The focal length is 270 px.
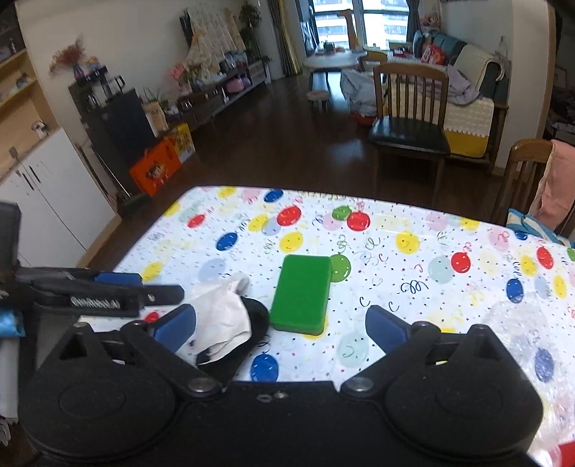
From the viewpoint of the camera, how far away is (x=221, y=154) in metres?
2.29

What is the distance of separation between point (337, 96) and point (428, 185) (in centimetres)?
193.3

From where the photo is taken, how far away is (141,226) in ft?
5.92

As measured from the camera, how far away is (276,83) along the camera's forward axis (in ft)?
12.04

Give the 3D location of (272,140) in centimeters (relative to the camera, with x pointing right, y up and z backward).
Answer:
(-9.5, 92.1, -226.6)

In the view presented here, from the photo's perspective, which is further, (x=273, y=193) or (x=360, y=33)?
(x=360, y=33)

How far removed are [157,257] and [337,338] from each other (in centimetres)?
36.4

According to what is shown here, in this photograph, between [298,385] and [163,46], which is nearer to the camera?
[298,385]

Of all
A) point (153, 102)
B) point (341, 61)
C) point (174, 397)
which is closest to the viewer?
point (174, 397)

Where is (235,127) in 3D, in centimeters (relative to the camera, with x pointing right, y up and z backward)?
(-50.7, 126.3, -267.1)

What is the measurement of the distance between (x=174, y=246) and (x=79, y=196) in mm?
1673

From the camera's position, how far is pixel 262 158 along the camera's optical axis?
6.812ft

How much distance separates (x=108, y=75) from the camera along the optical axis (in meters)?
1.63

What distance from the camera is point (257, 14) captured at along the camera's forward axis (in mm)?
2958

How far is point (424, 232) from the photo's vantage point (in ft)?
1.29

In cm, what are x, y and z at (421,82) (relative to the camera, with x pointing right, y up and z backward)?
(78.6, 91.7, -116.6)

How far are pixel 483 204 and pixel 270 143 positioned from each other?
175.4 centimetres

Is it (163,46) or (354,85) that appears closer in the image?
(354,85)

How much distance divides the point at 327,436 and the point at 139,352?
0.06m

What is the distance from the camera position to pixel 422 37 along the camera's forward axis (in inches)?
95.01

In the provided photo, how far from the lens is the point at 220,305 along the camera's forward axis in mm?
310

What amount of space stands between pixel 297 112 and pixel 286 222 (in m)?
2.56

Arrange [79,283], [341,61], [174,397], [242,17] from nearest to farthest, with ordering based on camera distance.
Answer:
[174,397] < [79,283] < [341,61] < [242,17]
